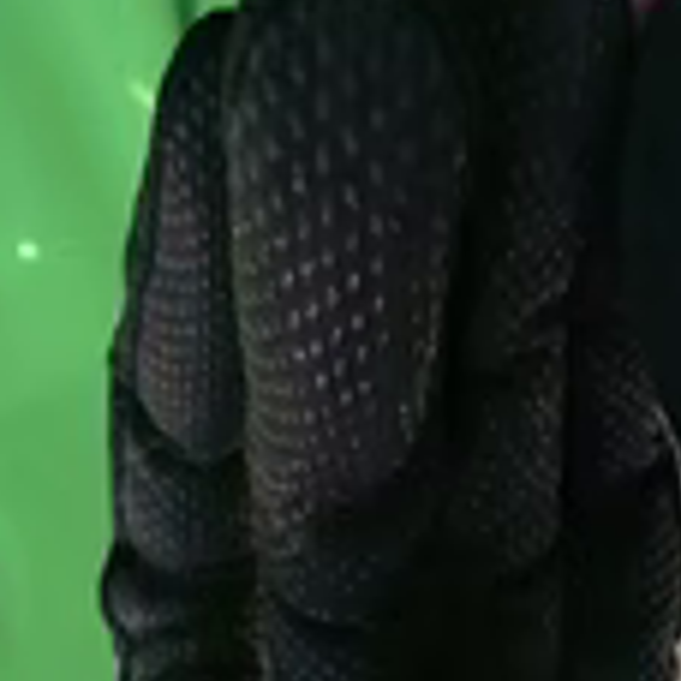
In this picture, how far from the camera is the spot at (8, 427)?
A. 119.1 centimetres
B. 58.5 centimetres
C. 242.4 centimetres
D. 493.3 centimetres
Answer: A
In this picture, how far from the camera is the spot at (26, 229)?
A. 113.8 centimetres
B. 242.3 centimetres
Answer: A
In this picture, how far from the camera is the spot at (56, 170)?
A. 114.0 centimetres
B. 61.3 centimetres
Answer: A
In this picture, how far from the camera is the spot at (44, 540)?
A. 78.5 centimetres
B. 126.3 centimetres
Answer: B
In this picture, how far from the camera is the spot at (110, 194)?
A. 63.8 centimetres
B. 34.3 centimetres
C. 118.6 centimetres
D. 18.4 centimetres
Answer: C
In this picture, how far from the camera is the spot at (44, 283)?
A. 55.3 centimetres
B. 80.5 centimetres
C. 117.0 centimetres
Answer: C
